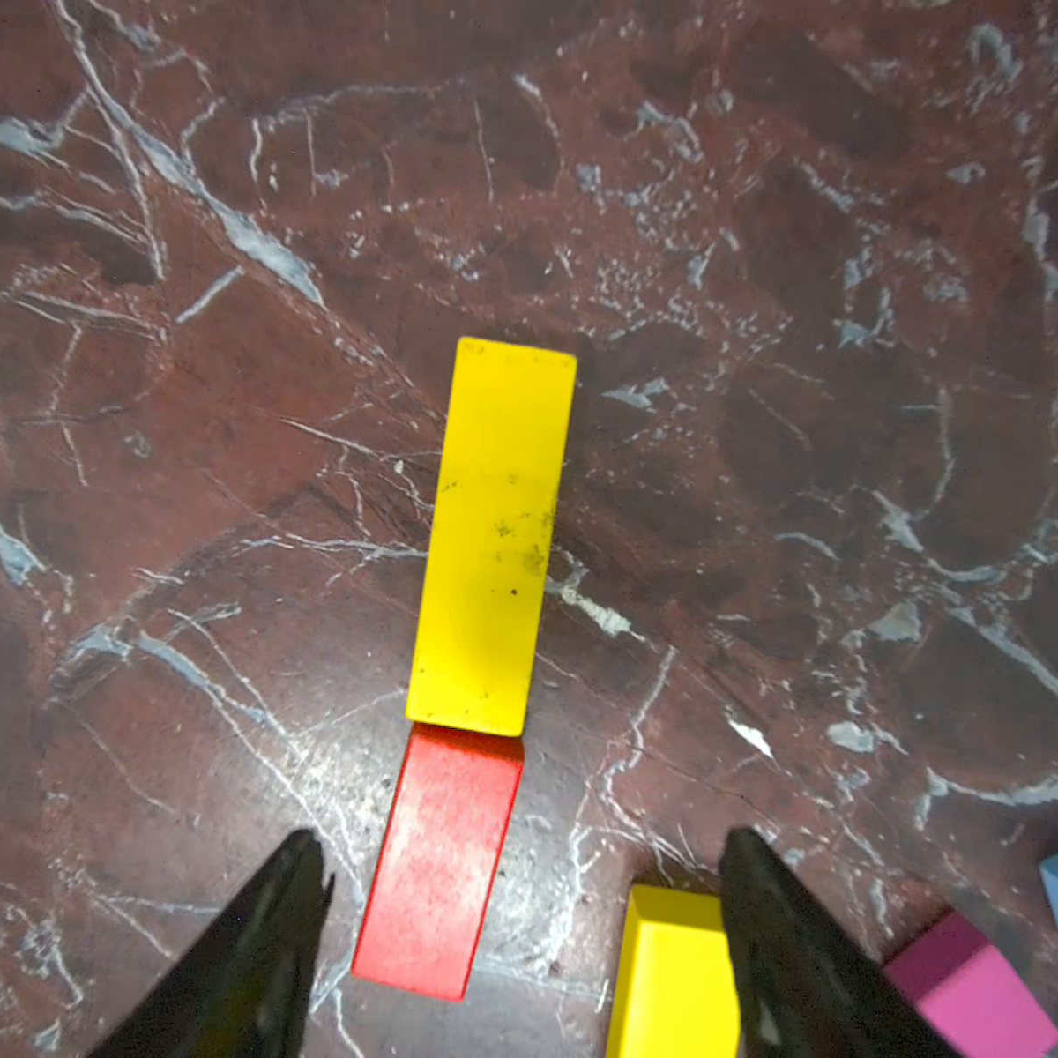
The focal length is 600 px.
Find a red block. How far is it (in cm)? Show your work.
Location: (437, 871)
Endpoints: (382, 845), (495, 873)
Apparent size = sqrt((495 - 382)^2 + (873 - 845)^2) = 116 px
Actual size: about 2.9 cm
Depth = focal length * actual size / apparent size = 600 * 2.9 / 116 = 15.0 cm
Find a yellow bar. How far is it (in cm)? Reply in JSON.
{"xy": [492, 536], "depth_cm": 14.7}
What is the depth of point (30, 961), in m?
0.16
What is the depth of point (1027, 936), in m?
0.17
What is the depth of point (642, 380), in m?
0.16
